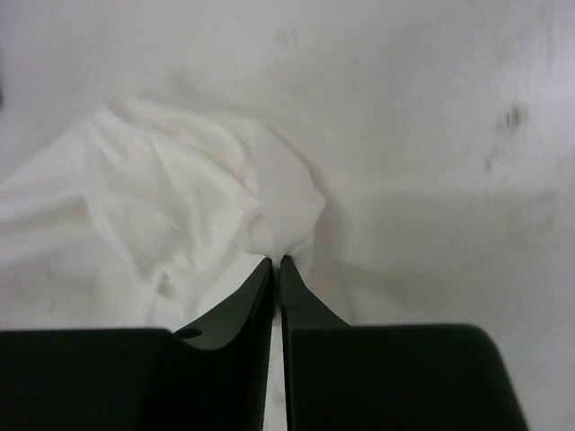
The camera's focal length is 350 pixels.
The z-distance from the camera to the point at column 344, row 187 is 17.8cm.
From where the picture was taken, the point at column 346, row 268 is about 18.4cm away.
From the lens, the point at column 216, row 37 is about 21.2cm away.
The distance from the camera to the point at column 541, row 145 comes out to 13.1cm.
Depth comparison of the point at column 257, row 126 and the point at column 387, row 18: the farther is the point at column 257, row 126.
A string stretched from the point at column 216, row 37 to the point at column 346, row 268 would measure 15.7cm.
